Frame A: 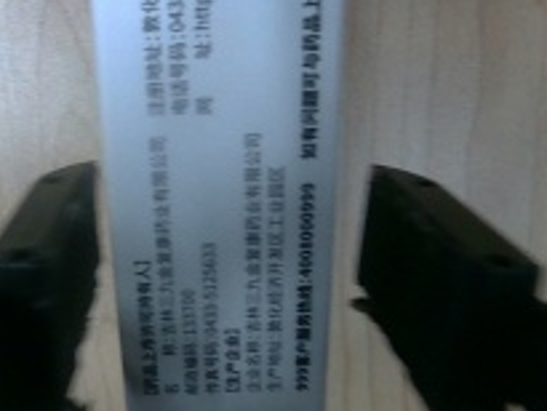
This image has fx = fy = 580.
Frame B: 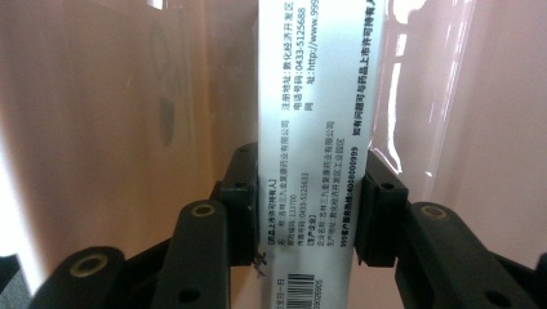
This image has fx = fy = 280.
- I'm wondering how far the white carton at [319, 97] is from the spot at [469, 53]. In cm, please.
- ~12.7 cm
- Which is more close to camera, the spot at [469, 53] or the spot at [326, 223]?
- The spot at [326, 223]
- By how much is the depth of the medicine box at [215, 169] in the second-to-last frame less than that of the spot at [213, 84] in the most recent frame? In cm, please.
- 7.4 cm
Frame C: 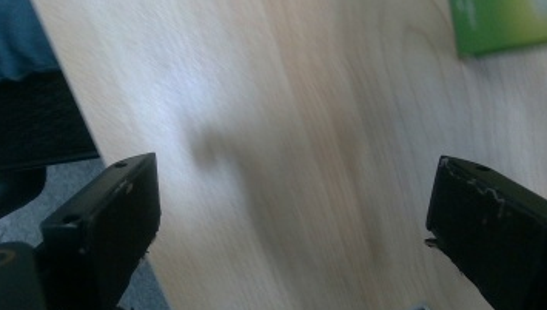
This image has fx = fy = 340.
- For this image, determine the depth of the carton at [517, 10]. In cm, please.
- ~9.1 cm
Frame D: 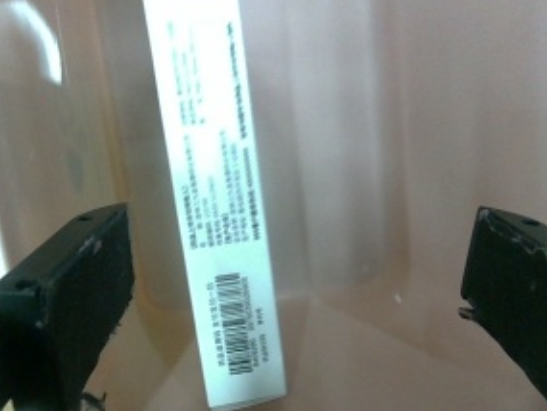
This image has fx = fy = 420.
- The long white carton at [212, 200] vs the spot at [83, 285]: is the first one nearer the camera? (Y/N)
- N
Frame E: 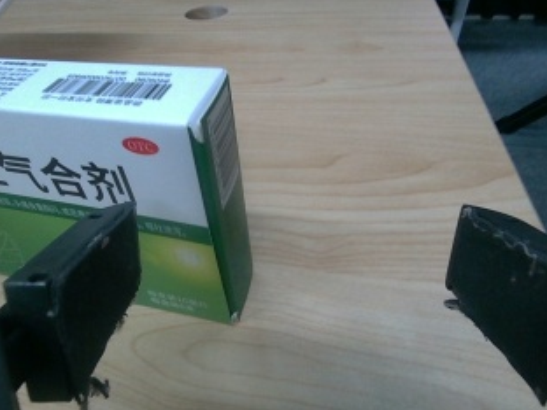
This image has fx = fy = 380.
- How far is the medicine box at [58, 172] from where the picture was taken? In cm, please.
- ~11.1 cm
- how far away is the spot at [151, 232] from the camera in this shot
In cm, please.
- ~12.0 cm
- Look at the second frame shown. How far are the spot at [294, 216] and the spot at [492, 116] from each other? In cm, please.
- ~13.9 cm
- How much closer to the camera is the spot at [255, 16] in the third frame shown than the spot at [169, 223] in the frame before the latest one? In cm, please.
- 10.2 cm
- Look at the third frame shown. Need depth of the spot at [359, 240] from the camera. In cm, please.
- ~13.6 cm
